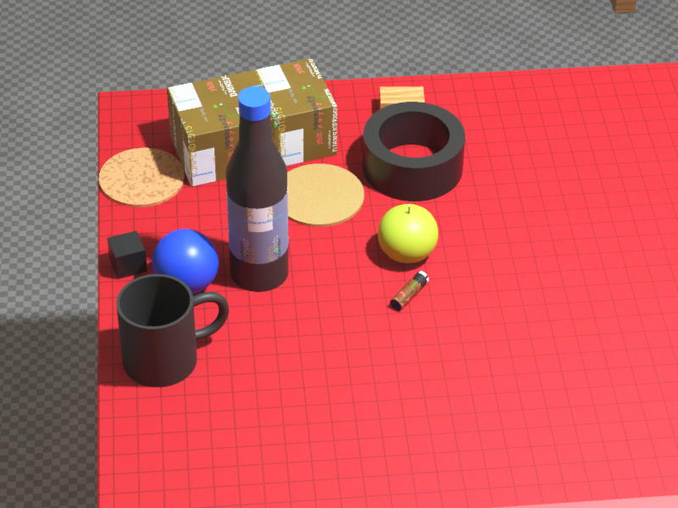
Distance of the battery @ (409,290) from the lens, in meters? Round it. Number only.
Answer:
1.9
Find which of pixel (91,172) and pixel (286,286) lies farther from the camera.
Answer:
pixel (91,172)
0.84 m: is pixel (141,178) farther than that from the camera? (yes/no)
Answer:
Yes.
Tell me how far into the scene pixel (326,151) sits, measured from the camera. Use meters. Round it. Number only.
Answer:
2.0
depth from camera for the coaster @ (141,177)
Use meters. Round it. Number only.
Answer:
2.0
